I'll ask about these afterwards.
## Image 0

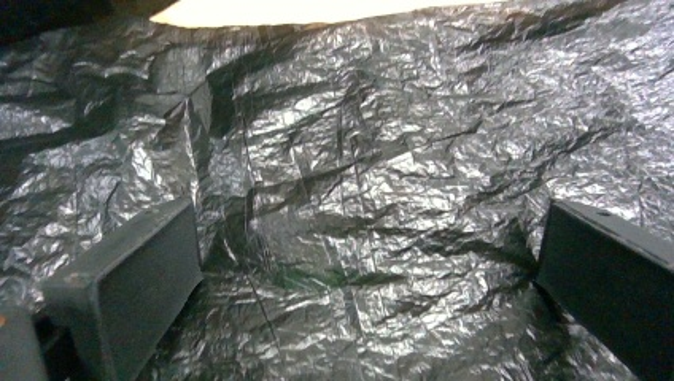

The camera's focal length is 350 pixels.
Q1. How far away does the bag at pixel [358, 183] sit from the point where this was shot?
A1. 10.9 cm

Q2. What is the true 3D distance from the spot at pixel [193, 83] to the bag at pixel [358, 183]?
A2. 7.2 cm

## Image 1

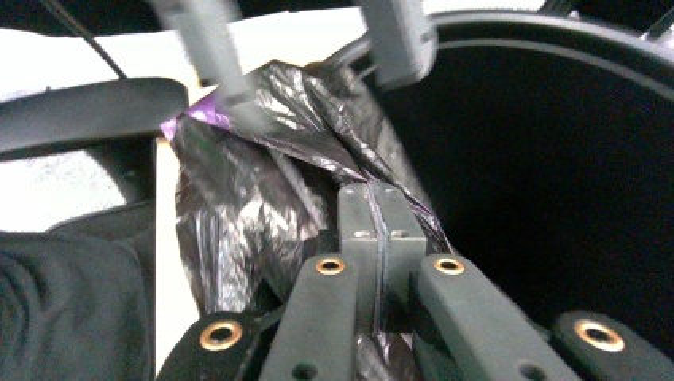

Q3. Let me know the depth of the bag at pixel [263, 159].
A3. 13.2 cm

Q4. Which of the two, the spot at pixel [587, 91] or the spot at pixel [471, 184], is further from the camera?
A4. the spot at pixel [471, 184]

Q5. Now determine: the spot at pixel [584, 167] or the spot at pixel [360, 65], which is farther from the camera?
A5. the spot at pixel [584, 167]

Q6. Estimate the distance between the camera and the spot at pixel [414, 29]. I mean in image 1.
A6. 10.0 cm

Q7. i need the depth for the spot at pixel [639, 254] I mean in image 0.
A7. 6.0 cm

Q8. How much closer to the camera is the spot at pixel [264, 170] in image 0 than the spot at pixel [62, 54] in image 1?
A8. 101.9 cm

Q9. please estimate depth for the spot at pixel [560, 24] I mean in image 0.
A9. 13.9 cm

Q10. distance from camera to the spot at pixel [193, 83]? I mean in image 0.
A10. 12.6 cm

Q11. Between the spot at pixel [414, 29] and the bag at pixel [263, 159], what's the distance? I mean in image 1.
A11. 7.0 cm

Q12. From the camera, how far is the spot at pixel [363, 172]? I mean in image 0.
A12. 11.0 cm

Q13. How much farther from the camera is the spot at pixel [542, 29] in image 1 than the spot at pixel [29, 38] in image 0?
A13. 4.0 cm

